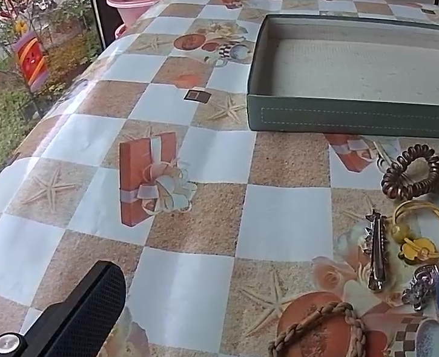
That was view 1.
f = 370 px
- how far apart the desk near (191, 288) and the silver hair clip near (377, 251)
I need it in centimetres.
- Around 11.8 cm
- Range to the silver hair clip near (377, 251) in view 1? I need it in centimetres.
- Around 21.7 cm
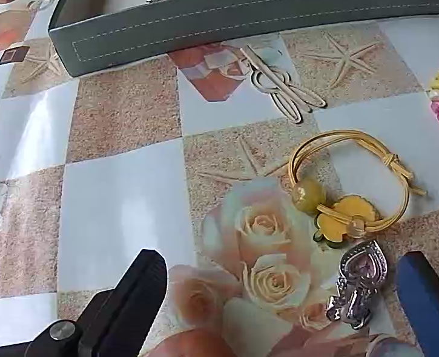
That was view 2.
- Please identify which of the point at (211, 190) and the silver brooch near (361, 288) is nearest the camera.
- The silver brooch near (361, 288)
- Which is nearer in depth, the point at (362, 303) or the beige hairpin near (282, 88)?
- The point at (362, 303)
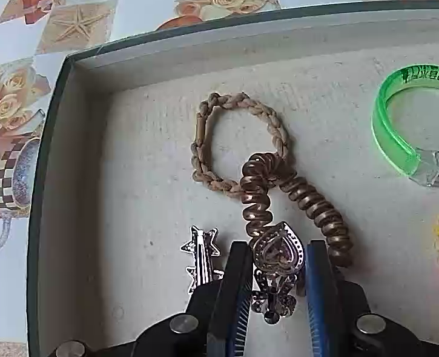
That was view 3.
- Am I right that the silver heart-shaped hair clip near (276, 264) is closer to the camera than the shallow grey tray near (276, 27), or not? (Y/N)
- Y
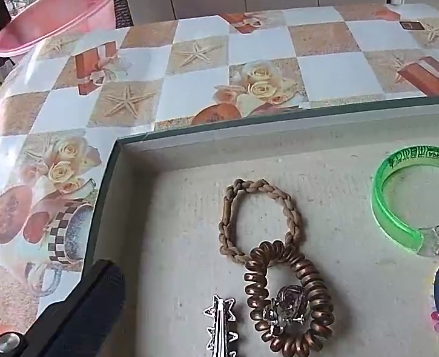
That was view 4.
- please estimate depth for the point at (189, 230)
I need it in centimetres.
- Around 22.5 cm
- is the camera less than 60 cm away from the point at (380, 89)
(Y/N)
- Y
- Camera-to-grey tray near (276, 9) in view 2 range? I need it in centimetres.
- Around 19.7 cm
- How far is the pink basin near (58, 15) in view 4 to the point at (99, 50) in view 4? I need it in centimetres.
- Around 80.6 cm
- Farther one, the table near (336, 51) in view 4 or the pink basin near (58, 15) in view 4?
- The pink basin
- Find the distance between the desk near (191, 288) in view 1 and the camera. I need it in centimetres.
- Around 22.4 cm
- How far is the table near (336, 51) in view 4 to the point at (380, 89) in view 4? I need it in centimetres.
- Around 6.9 cm
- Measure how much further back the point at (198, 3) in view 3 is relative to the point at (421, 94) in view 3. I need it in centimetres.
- Around 7.4 cm
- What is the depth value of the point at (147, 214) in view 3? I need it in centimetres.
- Around 17.1 cm
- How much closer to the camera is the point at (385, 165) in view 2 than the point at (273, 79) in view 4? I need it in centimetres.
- 16.1 cm
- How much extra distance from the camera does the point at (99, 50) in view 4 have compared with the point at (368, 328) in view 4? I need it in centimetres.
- Around 23.5 cm
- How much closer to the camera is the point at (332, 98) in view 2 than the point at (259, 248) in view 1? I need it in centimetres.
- 6.5 cm
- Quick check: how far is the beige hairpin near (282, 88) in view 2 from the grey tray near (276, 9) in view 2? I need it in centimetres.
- Around 5.4 cm
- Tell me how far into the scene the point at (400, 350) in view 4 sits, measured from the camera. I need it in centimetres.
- Around 15.2 cm
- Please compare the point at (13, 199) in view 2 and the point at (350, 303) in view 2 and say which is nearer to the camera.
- The point at (350, 303) in view 2
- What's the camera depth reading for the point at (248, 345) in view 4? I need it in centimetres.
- Around 17.2 cm
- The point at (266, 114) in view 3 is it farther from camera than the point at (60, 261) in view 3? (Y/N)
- Y
